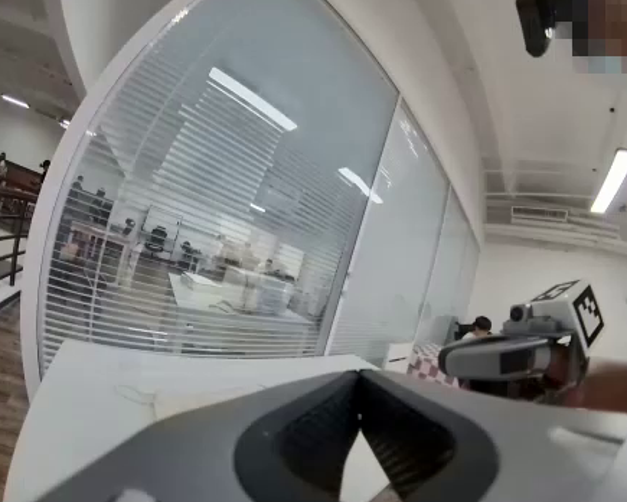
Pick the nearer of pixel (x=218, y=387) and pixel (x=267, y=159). Measured from the camera, the closer of pixel (x=218, y=387) and pixel (x=267, y=159) is pixel (x=218, y=387).
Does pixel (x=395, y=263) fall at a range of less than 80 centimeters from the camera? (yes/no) no
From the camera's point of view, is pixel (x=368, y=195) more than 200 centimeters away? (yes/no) no
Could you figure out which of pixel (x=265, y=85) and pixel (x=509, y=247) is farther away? Depth comparison of pixel (x=265, y=85) and pixel (x=509, y=247): the farther is pixel (x=509, y=247).
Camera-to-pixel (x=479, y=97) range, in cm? The estimated depth of pixel (x=479, y=97) from the camera is 164.8 centimeters.
